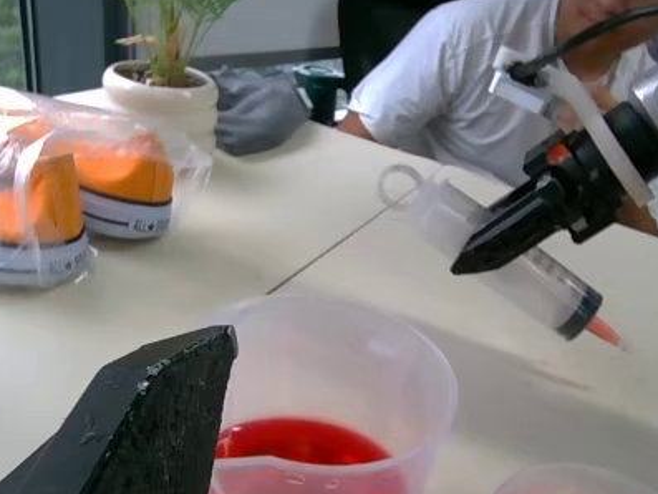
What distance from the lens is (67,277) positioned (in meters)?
0.407

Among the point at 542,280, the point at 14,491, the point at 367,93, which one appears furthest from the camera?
the point at 367,93

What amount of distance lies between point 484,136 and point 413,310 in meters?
0.645

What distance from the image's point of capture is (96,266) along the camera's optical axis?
1.433ft

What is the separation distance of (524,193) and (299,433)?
19.5 cm

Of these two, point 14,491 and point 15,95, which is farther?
point 15,95

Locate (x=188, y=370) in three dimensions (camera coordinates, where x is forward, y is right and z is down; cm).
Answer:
(8.3, -1.7, 1.6)

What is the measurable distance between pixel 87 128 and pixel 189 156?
7.5 centimetres

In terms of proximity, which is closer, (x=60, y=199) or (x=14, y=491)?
(x=14, y=491)

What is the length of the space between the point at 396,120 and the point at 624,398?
2.255 ft

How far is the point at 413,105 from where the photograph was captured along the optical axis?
0.997 metres

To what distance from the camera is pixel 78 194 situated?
41.1cm

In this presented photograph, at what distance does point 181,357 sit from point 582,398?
0.351 m

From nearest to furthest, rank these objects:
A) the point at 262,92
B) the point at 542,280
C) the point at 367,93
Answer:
the point at 542,280, the point at 262,92, the point at 367,93

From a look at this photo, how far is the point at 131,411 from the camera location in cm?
6.9

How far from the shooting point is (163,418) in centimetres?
7.5

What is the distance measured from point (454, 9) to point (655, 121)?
2.389 feet

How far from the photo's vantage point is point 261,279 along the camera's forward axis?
0.455 metres

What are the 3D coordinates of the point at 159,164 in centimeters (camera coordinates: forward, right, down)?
(45.4, -11.1, -5.4)

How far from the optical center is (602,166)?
0.341 m

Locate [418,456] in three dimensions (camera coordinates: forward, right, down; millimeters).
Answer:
(201, 28, 66)

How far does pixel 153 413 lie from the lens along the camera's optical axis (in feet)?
0.237

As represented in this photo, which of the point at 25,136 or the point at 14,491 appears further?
the point at 25,136
